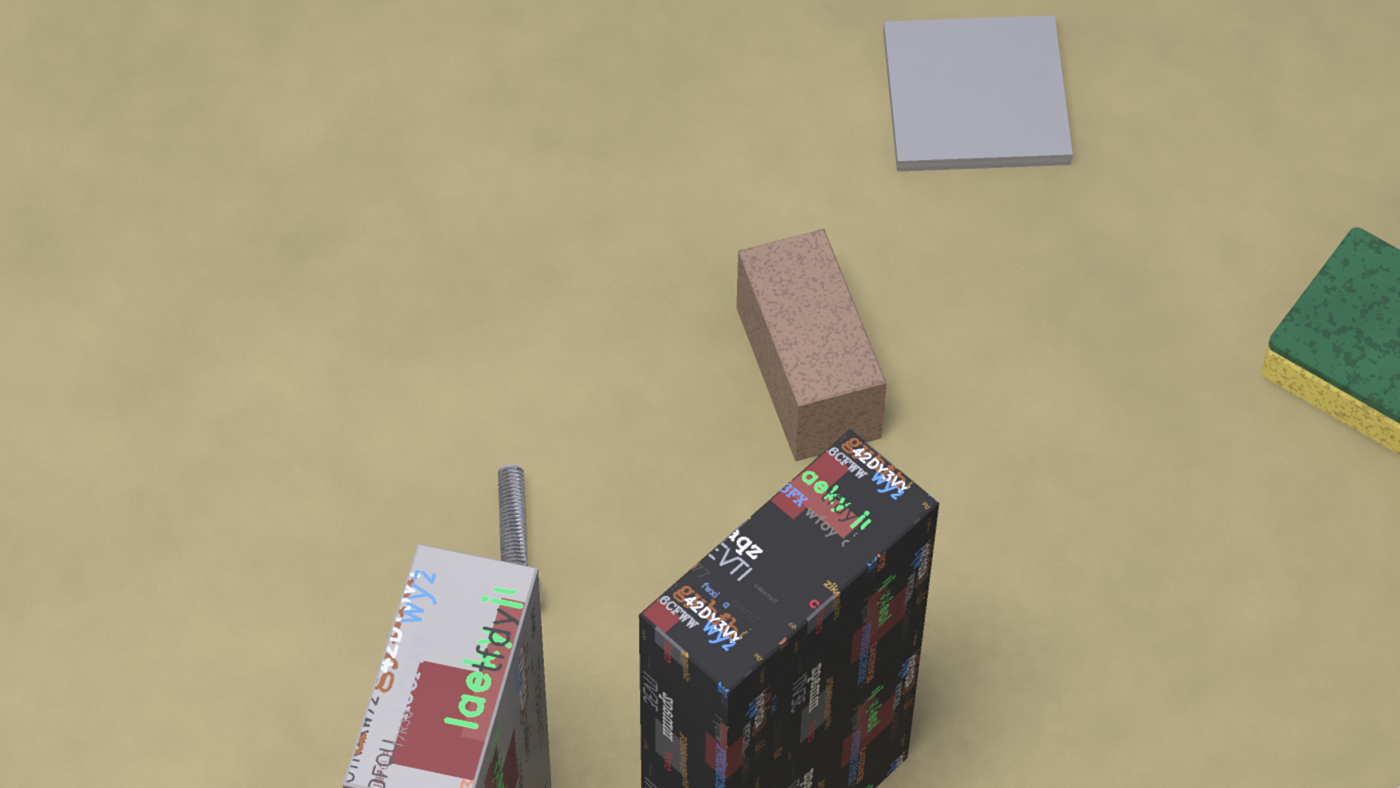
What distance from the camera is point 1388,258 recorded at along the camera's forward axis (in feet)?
4.515

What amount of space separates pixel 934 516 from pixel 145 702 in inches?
12.60

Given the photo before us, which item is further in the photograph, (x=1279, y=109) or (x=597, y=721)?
(x=1279, y=109)

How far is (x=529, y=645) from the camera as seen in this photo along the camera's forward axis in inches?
45.32

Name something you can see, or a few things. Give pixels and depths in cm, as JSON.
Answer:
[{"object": "box", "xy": [810, 343], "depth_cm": 133.7}]

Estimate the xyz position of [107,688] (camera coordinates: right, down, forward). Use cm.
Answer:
(-21.1, 10.5, 130.5)

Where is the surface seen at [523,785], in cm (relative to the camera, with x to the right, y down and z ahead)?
(-5.8, 12.8, 119.9)

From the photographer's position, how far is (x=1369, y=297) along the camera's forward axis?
4.484 feet

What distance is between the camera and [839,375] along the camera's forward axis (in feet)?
4.362

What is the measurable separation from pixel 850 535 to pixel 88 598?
1.081 feet

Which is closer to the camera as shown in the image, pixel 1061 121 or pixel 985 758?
pixel 985 758

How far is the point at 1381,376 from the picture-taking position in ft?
4.424

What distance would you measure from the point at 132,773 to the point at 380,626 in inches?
4.04

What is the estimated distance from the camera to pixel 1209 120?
144.1 centimetres

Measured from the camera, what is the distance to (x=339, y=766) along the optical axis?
1.290 m

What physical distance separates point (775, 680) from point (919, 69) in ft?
1.266

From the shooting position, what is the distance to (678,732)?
45.68 inches

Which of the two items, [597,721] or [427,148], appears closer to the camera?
[597,721]
